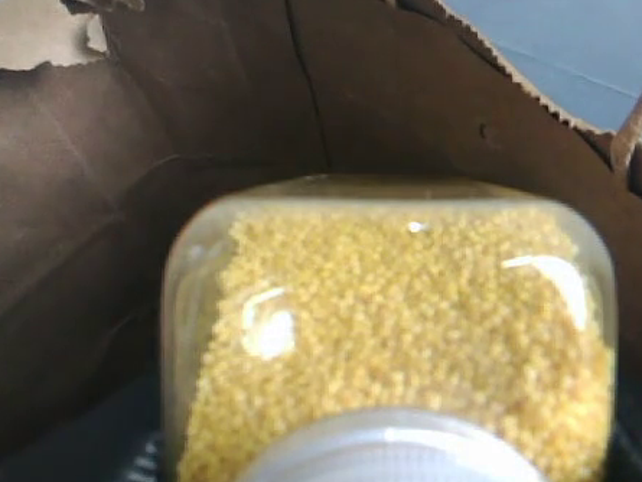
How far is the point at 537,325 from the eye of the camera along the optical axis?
0.08 m

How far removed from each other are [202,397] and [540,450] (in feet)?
0.12

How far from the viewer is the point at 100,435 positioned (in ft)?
0.27

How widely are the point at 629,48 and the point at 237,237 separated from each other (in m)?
0.59

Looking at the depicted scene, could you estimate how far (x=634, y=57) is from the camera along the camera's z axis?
1.922 ft

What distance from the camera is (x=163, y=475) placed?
7.7 centimetres

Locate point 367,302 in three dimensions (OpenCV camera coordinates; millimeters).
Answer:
(5, 7, 80)

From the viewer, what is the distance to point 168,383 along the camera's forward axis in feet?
0.27

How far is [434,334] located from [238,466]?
0.083 feet

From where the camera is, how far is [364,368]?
0.08 meters

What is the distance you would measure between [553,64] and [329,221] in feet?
1.96

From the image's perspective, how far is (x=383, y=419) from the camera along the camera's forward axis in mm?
75

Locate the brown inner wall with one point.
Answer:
(88, 218)

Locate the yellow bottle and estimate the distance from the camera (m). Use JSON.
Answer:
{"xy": [391, 332], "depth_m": 0.079}

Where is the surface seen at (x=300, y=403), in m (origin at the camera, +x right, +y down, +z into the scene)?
(-0.002, 0.017, 0.077)

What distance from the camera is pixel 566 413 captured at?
7.7 centimetres
